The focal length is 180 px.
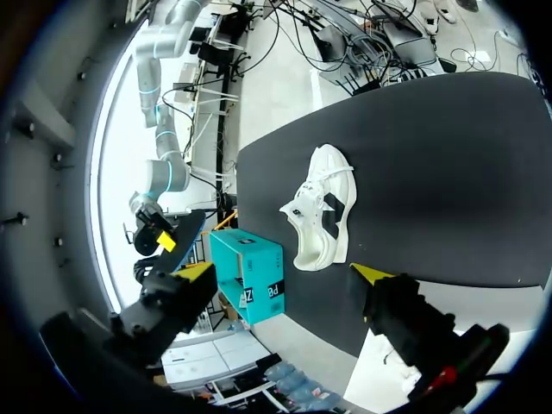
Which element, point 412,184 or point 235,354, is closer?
point 412,184

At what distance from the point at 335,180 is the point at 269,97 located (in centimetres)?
203.8

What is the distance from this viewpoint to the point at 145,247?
335 millimetres

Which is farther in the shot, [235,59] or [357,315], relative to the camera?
[235,59]

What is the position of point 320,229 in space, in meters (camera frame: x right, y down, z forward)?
(0.081, 0.054, 0.355)

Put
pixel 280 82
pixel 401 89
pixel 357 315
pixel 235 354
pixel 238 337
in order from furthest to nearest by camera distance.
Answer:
pixel 238 337 > pixel 235 354 > pixel 280 82 > pixel 357 315 > pixel 401 89

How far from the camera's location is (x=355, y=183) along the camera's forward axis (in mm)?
381

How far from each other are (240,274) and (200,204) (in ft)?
8.120

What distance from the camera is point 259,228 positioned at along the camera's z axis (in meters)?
0.748

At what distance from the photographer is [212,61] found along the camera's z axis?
2262 mm

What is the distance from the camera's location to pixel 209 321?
278.1 cm

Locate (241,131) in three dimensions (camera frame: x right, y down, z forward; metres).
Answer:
(-0.607, -1.109, 2.635)

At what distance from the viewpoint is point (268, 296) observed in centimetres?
57.9

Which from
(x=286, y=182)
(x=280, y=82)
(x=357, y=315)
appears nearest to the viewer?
(x=357, y=315)

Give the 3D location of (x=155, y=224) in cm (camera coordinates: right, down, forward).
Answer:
(-28.3, 5.0, 34.1)

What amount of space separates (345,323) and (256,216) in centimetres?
53.3

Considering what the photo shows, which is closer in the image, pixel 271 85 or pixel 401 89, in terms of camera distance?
pixel 401 89

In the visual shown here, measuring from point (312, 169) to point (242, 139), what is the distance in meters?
2.435

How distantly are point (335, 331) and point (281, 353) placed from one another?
251.6 cm

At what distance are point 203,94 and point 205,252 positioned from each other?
9.830 feet

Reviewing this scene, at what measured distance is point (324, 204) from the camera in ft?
1.206

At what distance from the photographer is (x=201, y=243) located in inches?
120.81

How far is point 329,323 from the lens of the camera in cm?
44.6
